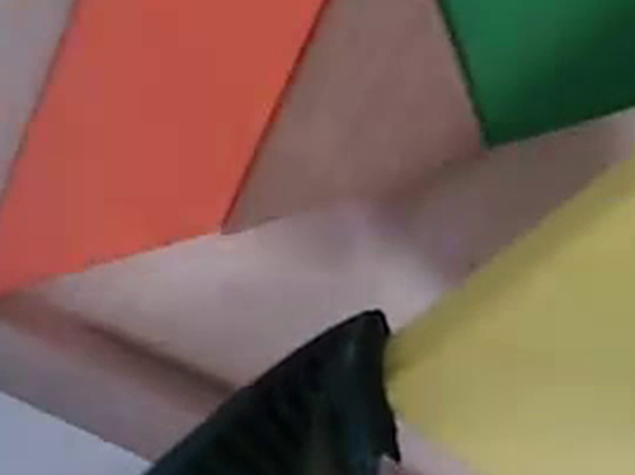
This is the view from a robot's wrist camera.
the orange parallelogram at (177, 67) distance from viewpoint - 0.131m
distance from camera to the surface at (455, 118) - 0.126m
range to the square wooden tray at (36, 45) - 0.137m
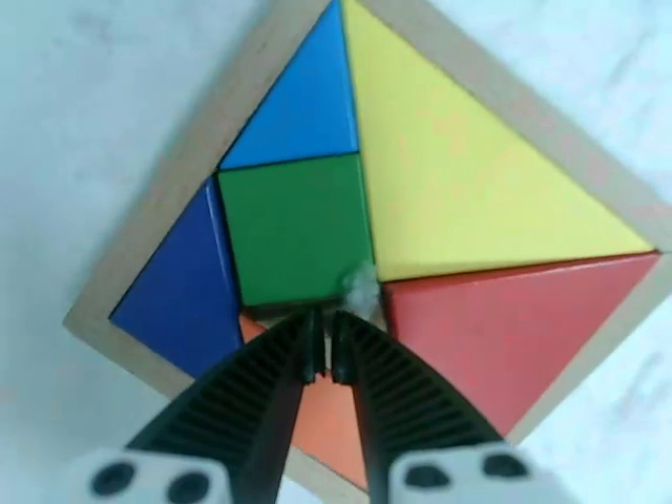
the green square at (294, 227) distance from viewpoint - 0.119m
distance from camera to the surface at (56, 458) - 0.146m
range to the surface at (624, 456) - 0.142m
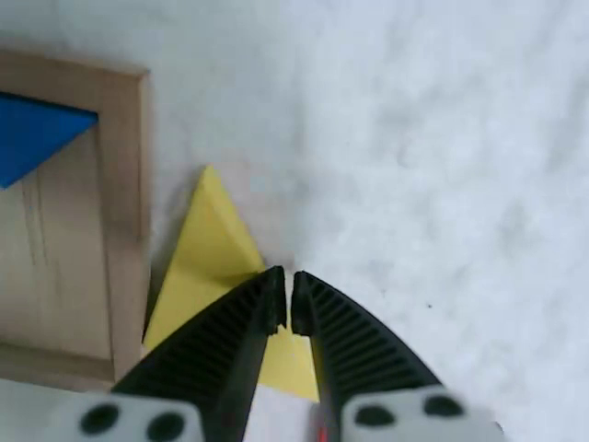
the yellow triangle at (207, 250) distance from viewpoint - 0.122m
distance from camera to the surface at (197, 80) - 0.098m
range to the surface at (327, 131) - 0.104m
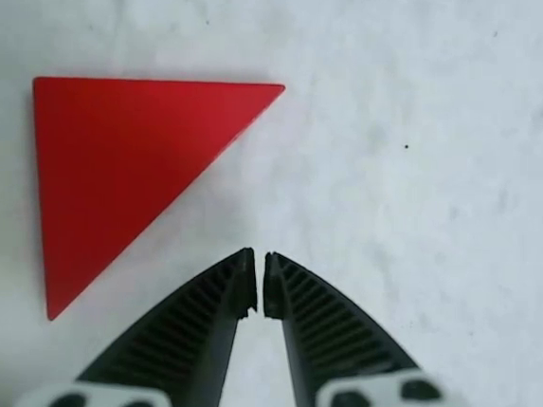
the red triangle at (117, 162) distance from viewpoint - 0.124m
distance from camera to the surface at (27, 56) - 0.123m
range to the surface at (262, 331) - 0.145m
